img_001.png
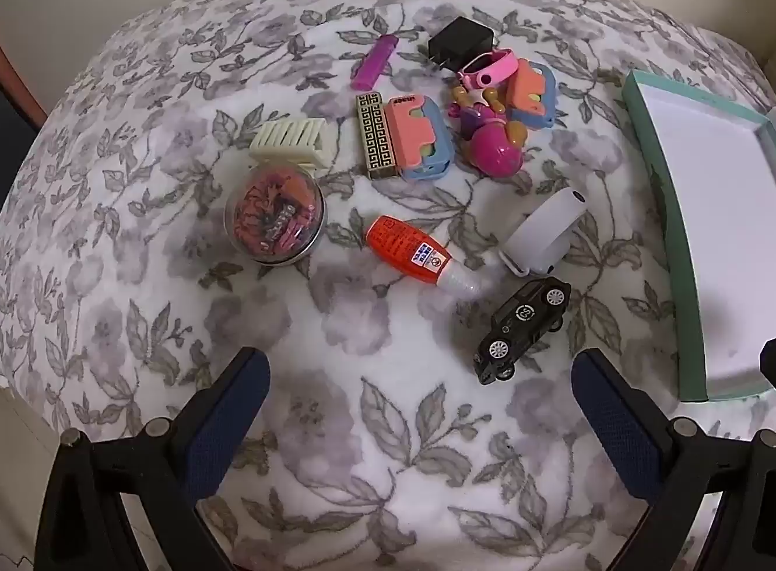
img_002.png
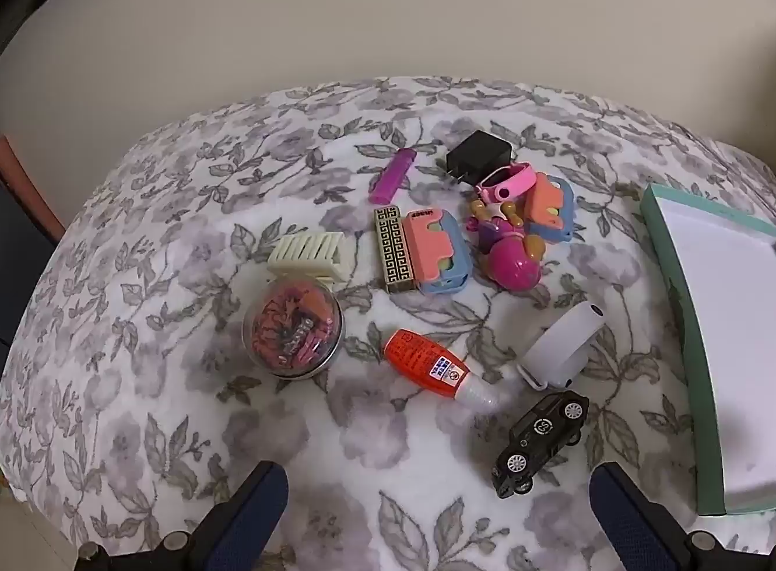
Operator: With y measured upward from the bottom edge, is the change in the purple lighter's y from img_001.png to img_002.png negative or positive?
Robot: negative
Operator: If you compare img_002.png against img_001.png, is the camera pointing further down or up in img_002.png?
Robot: up
